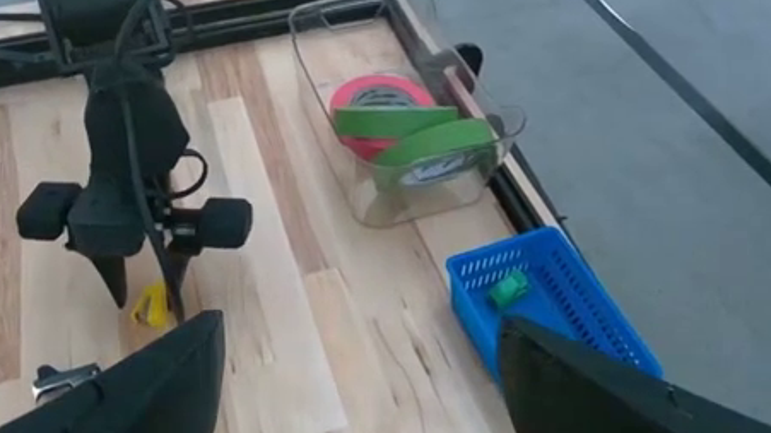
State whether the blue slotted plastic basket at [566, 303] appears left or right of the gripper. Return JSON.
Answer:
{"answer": "right"}
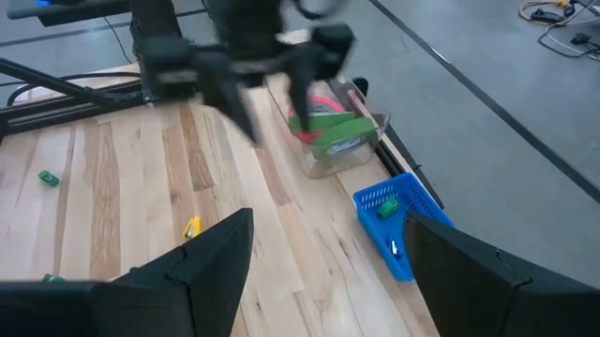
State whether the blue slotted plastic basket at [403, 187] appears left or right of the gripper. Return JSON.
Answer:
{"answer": "right"}
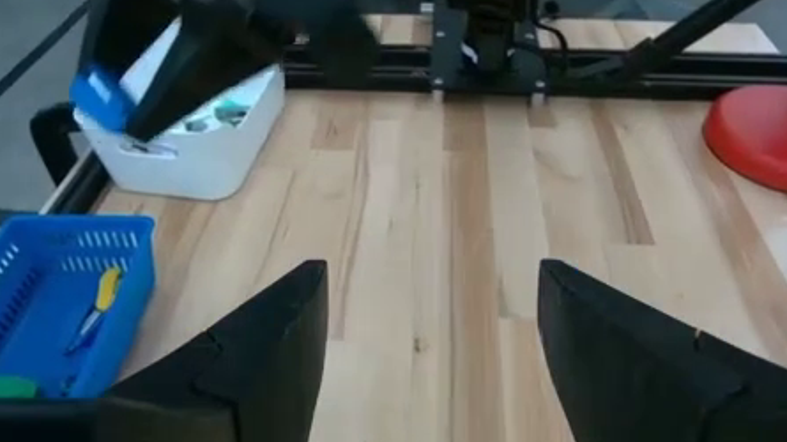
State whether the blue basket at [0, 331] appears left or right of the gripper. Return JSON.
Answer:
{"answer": "left"}
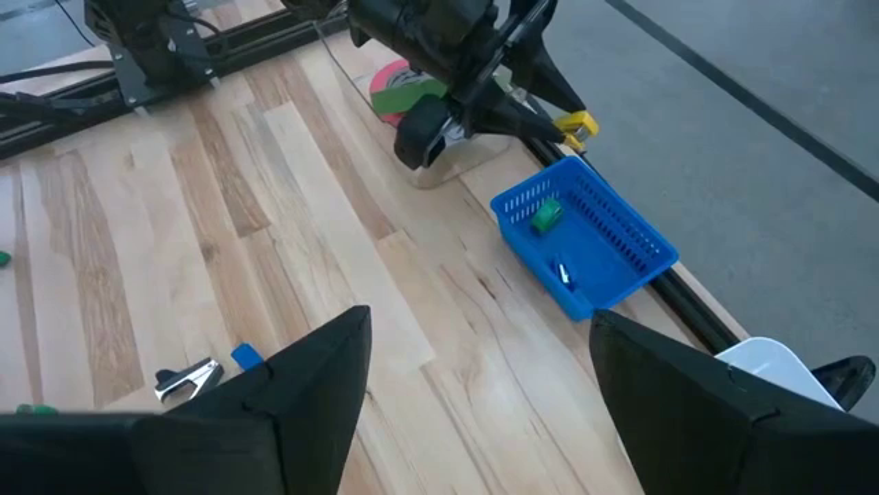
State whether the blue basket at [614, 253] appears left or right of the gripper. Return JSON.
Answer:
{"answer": "right"}
